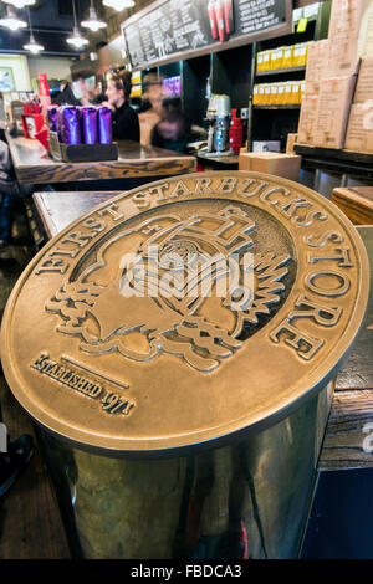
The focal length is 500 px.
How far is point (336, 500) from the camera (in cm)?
132.5
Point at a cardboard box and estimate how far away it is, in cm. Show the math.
Pixel: (333, 111)
Edge pixels: (326, 147), (341, 77)
Size in pixels = √((341 - 326)² + (147 - 77)²) = 72 px
Physical size ≈ 37.1 cm
Distance from the camera = focal length · physical size / size in pixels = 500 · 37.1 / 72 = 257.6 cm
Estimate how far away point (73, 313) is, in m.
1.344
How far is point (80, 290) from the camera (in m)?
1.384
